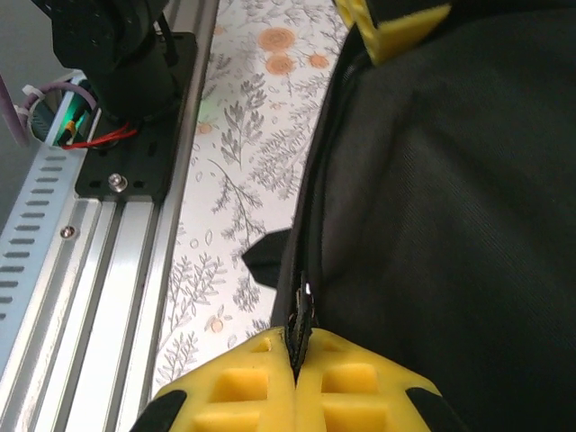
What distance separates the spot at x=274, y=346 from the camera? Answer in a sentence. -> From the viewpoint of this photo, the spot at x=274, y=346 is 82 millimetres away.
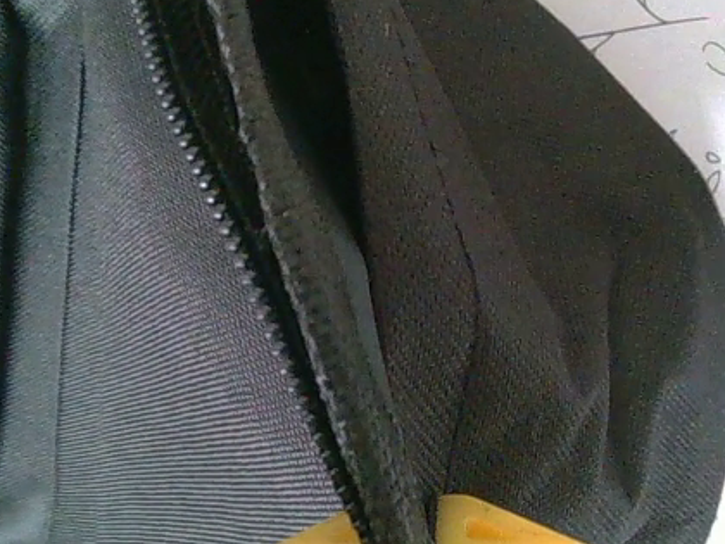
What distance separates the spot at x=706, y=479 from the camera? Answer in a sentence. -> From the viewpoint of this photo, the spot at x=706, y=479 is 159 millimetres away.
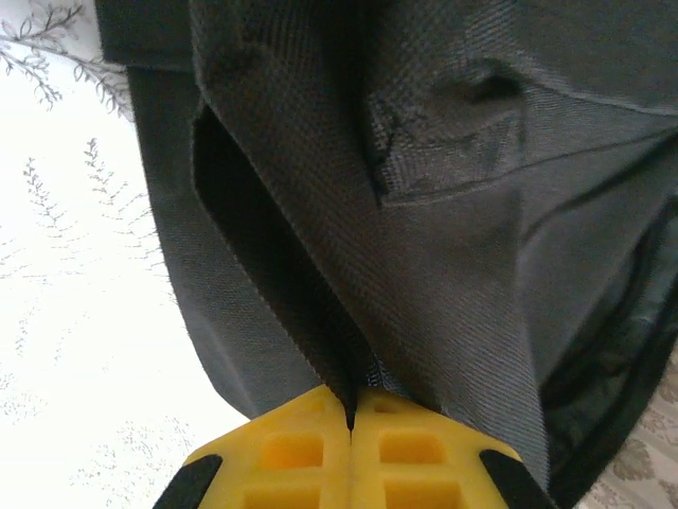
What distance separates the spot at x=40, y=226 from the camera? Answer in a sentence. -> From the viewpoint of this photo, the spot at x=40, y=226 is 144 millimetres away.
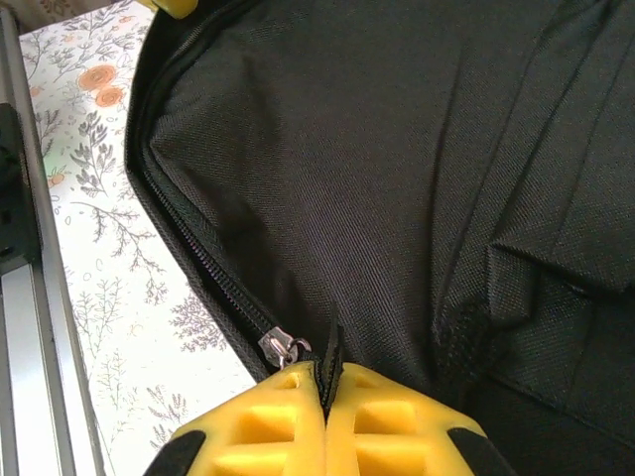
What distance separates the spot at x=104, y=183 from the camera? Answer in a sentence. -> From the viewpoint of this photo, the spot at x=104, y=183 is 320 millimetres away.
